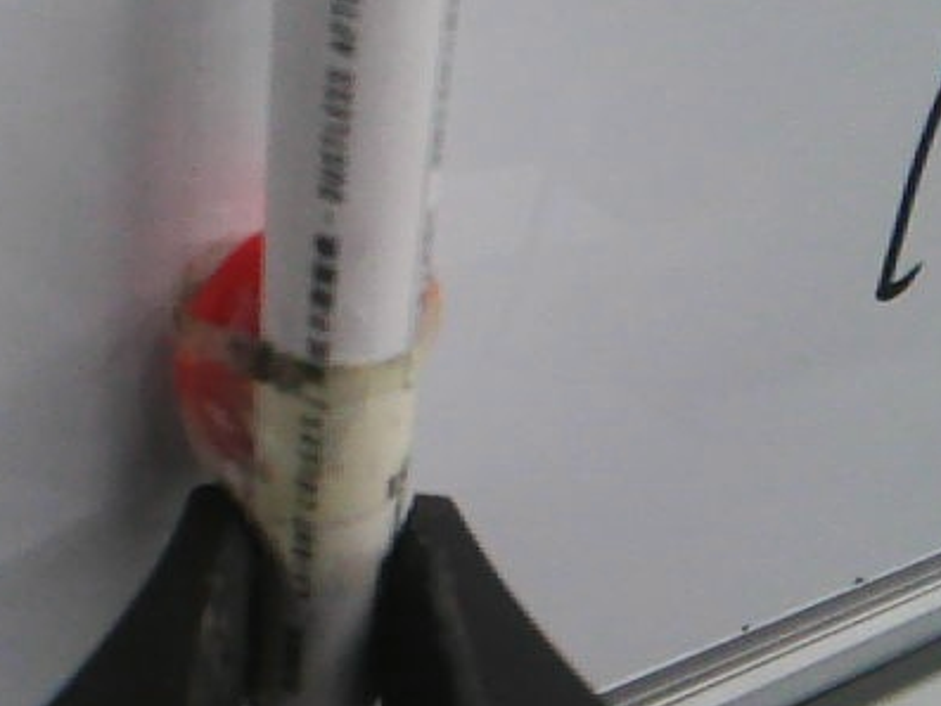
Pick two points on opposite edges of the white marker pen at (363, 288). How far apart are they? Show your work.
True size ≈ 1.4 cm
Edges: (264, 284), (423, 291)
Size in pixels = sqrt((423 - 264)^2 + (291 - 284)^2) = 159 px
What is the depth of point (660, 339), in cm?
16.9
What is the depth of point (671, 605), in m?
0.198
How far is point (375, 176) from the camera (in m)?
0.093
